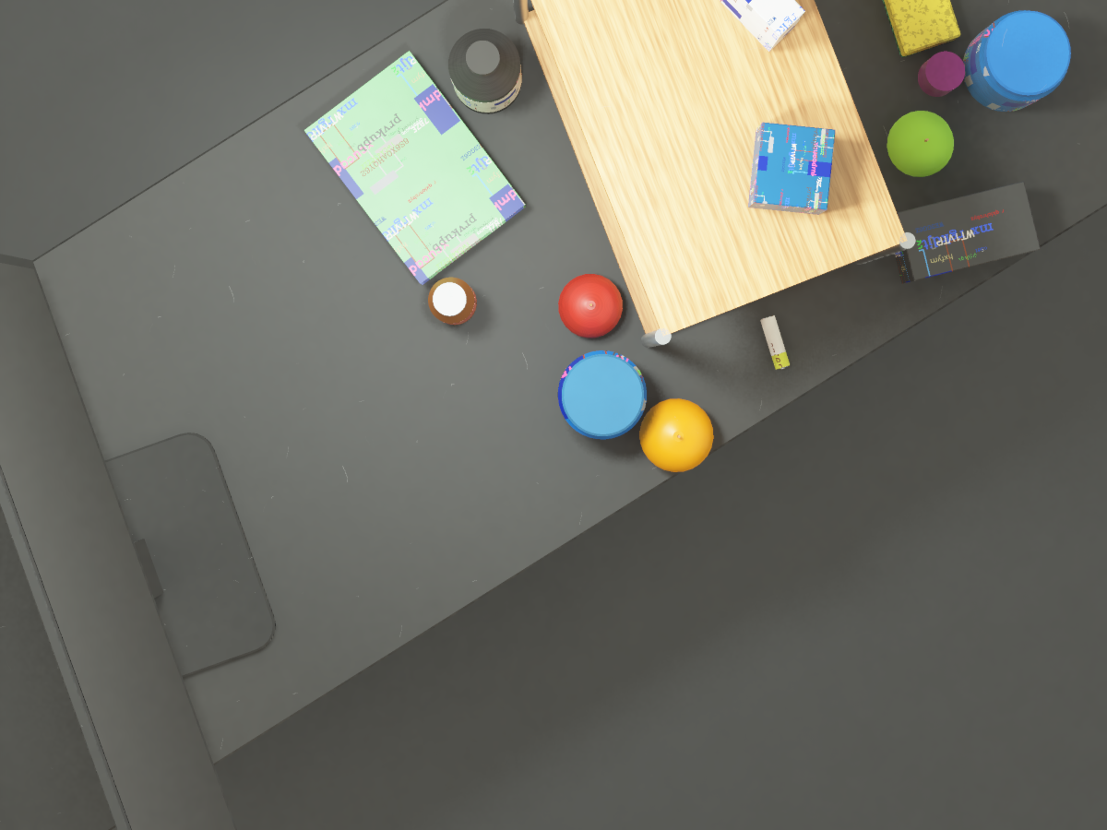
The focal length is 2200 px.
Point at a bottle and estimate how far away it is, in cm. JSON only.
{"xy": [485, 70], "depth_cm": 194.3}
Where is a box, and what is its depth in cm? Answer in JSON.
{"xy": [967, 232], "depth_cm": 202.5}
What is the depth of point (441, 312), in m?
1.992
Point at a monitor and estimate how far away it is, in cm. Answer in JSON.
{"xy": [122, 575], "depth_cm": 190.0}
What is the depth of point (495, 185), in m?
2.063
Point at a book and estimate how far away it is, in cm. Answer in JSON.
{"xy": [415, 168], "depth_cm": 206.2}
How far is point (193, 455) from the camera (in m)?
2.091
